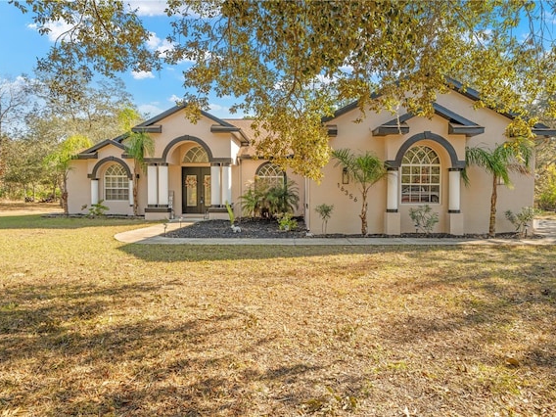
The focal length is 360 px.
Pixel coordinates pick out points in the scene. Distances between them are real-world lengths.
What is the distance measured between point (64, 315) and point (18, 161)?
117ft

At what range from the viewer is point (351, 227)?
13.3 metres

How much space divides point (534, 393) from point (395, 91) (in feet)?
18.6

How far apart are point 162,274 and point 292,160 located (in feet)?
13.9

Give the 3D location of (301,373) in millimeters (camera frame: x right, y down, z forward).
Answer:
(224, 1594, 3439)

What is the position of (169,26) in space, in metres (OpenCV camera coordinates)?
(-2.16, -3.63, 7.22)

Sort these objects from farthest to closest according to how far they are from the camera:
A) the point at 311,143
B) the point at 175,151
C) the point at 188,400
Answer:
the point at 175,151
the point at 311,143
the point at 188,400

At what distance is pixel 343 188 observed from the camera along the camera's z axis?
13202 mm

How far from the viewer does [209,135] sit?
1916 centimetres

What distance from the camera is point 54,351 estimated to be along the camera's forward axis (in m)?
3.94

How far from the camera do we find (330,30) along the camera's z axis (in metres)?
5.12

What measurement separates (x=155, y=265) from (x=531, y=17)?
8686 millimetres

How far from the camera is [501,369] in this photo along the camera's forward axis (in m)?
3.46

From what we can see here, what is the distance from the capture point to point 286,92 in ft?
27.7

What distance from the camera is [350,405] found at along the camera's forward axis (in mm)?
2892

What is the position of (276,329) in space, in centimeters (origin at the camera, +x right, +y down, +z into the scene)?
(-2, 153, 453)

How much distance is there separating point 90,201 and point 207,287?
761 inches

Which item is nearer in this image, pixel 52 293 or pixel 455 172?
pixel 52 293

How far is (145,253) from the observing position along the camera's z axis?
982 cm

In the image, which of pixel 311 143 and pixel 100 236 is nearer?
pixel 311 143

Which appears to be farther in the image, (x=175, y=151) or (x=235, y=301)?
(x=175, y=151)

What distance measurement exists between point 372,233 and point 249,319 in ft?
30.3

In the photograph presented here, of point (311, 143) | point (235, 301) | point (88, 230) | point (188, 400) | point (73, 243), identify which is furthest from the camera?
point (88, 230)
